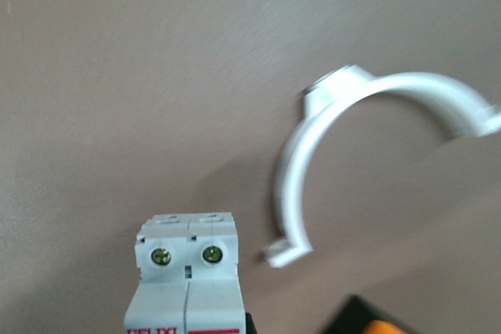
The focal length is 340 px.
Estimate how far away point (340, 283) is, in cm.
21.3
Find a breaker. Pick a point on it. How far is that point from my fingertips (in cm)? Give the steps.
Where the fingertips would meet: at (196, 330), depth ≈ 16.4 cm
Breaker: at (184, 318), depth ≈ 10.2 cm
Forward = object depth - fingertip depth = 10.2 - 16.4 = -6.2 cm
Right of the fingertips ≈ 0.1 cm
Down from the fingertips ≈ -2.6 cm
Straight-line distance = sqrt(forward^2 + right^2 + down^2) = sqrt((-6.2)^2 + 0.1^2 + (-2.6)^2) = 6.7 cm
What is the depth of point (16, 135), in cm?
17.4
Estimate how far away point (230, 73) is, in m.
0.177
